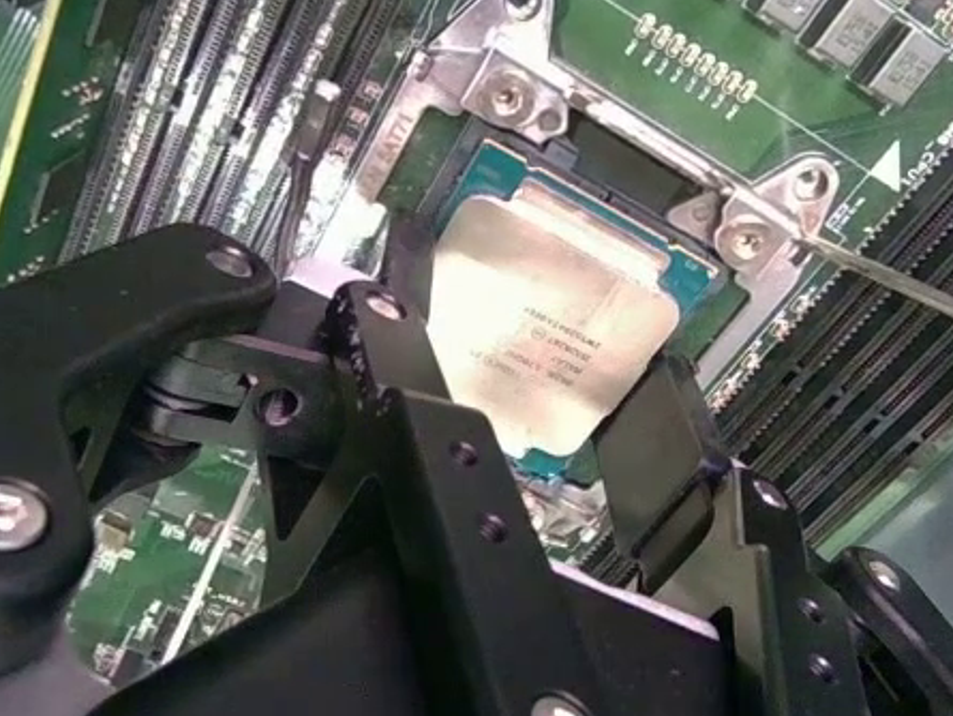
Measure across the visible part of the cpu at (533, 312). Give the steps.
Real span ≈ 4.1 cm
Edges: (435, 254), (638, 374)
Span in pixels = √((638 − 435)² + (374 − 254)²) = 236 px
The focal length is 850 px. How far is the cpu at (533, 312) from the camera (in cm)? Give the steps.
Distance = focal length × real span ÷ span in pixels = 850 × 4.1 ÷ 236 = 14.8 cm
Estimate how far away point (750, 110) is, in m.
0.136
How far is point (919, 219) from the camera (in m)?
0.141
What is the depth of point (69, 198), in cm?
13.8
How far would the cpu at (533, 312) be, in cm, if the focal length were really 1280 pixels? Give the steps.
Distance = focal length × real span ÷ span in pixels = 1280 × 4.1 ÷ 236 = 22.2 cm
